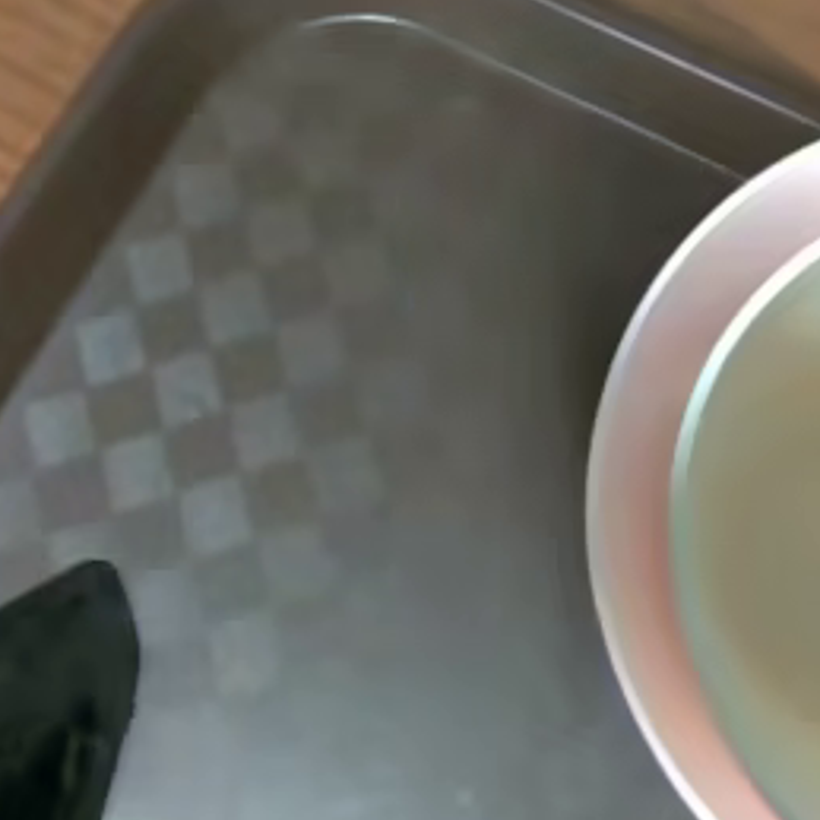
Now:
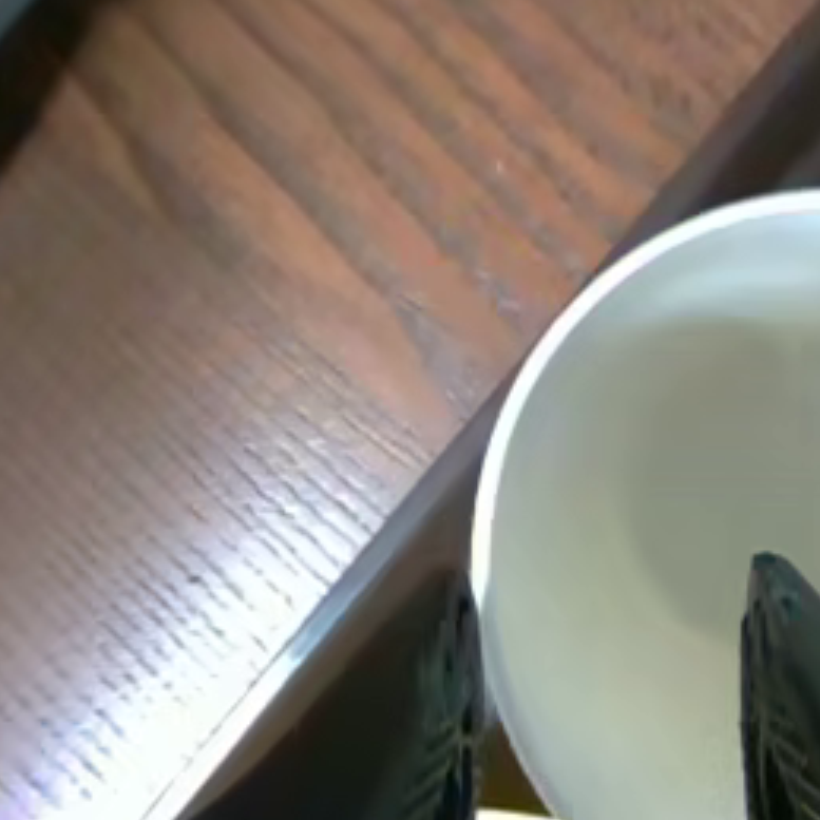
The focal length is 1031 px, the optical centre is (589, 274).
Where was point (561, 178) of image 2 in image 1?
out of view
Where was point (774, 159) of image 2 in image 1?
out of view
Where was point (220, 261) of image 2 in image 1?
out of view
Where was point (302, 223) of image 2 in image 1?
out of view
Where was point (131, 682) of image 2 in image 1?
out of view
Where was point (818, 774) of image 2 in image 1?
on the gripper
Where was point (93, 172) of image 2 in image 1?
out of view
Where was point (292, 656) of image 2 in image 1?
out of view
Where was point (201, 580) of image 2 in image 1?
out of view
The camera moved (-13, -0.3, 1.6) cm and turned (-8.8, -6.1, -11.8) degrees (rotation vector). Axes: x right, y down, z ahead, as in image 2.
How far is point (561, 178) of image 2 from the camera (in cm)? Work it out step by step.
In image 1: out of view, so can't triangulate
Depth by eye ≈ 19.4 cm
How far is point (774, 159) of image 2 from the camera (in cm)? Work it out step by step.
In image 1: out of view, so can't triangulate
Depth by eye ≈ 18.9 cm
